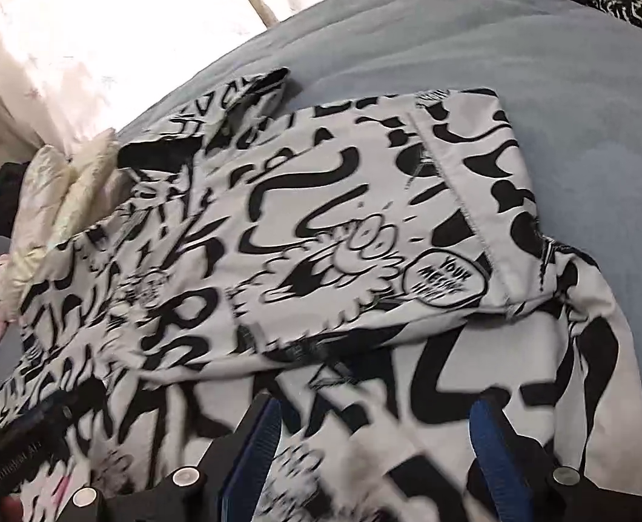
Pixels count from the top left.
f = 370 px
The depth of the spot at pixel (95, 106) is 169 centimeters.
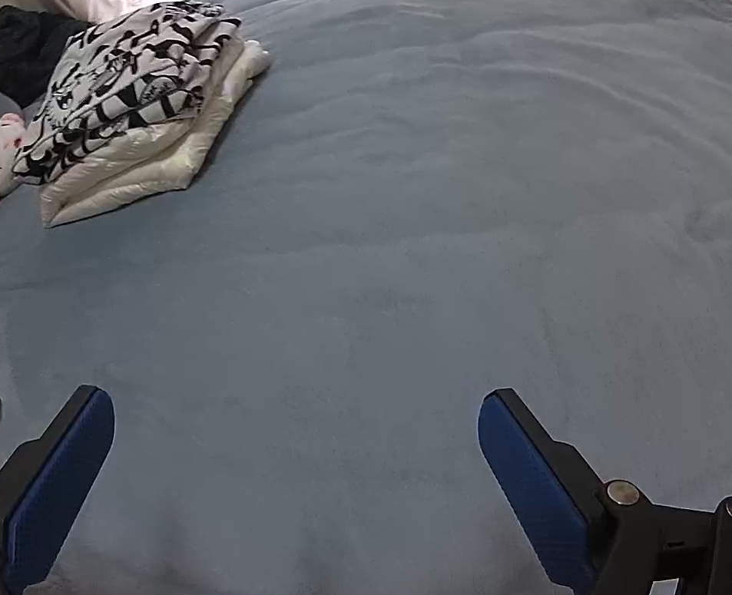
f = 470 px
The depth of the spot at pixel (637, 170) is 43 centimeters.
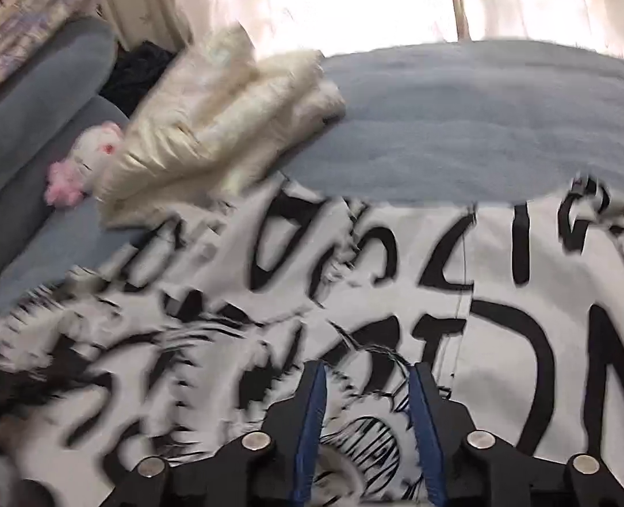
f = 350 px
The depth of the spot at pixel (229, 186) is 45 centimeters.
